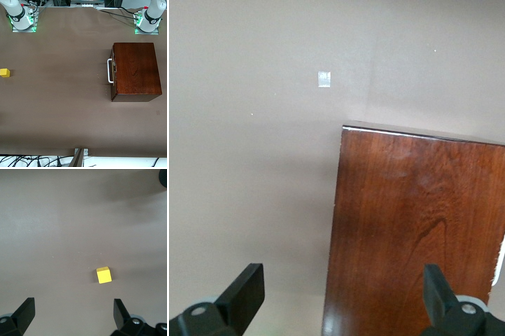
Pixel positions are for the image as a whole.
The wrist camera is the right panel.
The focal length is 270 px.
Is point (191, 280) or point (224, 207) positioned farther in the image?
point (191, 280)

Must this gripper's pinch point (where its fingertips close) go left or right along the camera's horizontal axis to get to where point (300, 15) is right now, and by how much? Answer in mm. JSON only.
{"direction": "left", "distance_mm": 74}

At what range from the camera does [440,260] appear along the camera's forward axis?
39.1 cm

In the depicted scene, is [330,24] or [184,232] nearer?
[330,24]

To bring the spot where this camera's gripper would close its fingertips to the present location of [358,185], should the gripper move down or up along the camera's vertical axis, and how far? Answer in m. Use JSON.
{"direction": "up", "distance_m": 0.039}

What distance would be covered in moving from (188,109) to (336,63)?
1.050ft

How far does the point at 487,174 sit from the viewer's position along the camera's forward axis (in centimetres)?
36.1

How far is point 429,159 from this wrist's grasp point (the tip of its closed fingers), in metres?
0.246

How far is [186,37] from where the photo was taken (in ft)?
1.837

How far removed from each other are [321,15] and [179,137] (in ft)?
1.263

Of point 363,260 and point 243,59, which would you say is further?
point 243,59

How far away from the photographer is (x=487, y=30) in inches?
20.19

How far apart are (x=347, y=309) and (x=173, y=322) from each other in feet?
1.157

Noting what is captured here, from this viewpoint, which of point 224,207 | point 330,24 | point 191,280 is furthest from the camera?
point 191,280

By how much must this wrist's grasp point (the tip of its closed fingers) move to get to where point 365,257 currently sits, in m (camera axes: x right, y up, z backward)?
(0.038, -0.068, -0.234)

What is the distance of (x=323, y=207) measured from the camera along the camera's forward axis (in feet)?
1.992

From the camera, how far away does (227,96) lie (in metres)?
0.576

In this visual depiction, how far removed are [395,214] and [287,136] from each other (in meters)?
0.305

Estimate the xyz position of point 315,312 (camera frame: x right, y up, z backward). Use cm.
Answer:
(-5.1, -35.3, -66.1)

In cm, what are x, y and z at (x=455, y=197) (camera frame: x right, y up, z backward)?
(16.8, -4.2, -37.1)

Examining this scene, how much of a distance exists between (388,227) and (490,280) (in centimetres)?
18.2

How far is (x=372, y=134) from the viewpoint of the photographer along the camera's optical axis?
362 mm

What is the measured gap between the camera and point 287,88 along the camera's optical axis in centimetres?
56.4

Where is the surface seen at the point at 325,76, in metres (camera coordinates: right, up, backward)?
(-0.022, 0.185, -0.554)

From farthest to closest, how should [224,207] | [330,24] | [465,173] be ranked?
[224,207] > [330,24] > [465,173]

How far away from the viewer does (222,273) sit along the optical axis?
655 millimetres

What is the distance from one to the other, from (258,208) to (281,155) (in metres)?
0.133
